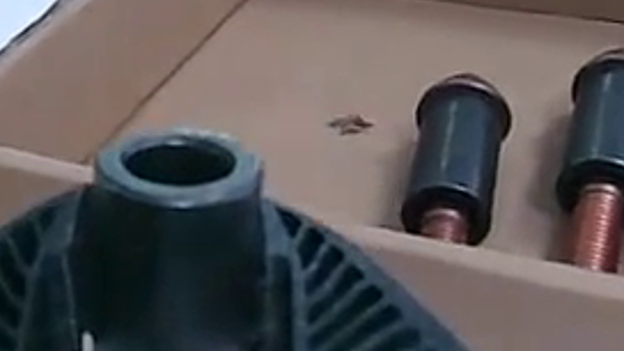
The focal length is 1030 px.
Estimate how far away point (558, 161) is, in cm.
23.7
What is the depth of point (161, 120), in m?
0.269
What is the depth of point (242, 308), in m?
0.115
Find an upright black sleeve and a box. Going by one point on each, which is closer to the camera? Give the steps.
Upright black sleeve: pixel (177, 299), depth ≈ 11.2 cm
Box: pixel (549, 347), depth ≈ 15.5 cm
Compare the depths: 11.2 < 15.5
Answer: upright black sleeve
